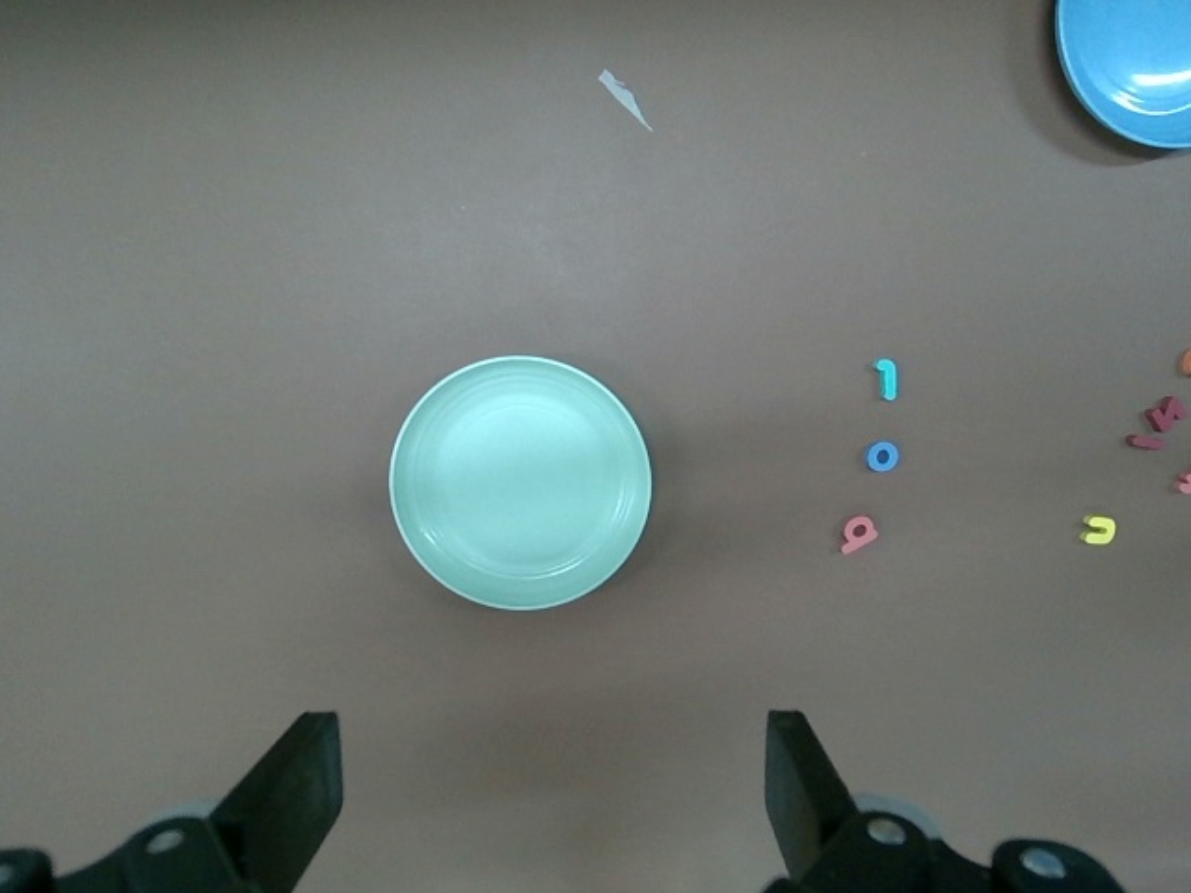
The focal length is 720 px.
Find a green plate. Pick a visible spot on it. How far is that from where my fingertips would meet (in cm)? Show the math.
Where the fingertips would meet: pixel (556, 727), depth: about 16.4 cm
Green plate: pixel (518, 475), depth: about 56.8 cm
Forward = object depth - fingertip depth = 56.8 - 16.4 = 40.4 cm
Right of the fingertips: about -5.5 cm
Down from the fingertips: about -4.6 cm
Straight-line distance = sqrt(forward^2 + right^2 + down^2) = sqrt(40.4^2 + (-5.5)^2 + (-4.6)^2) = 41.0 cm
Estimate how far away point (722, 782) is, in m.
0.627
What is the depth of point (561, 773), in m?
0.620
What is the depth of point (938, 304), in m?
0.562
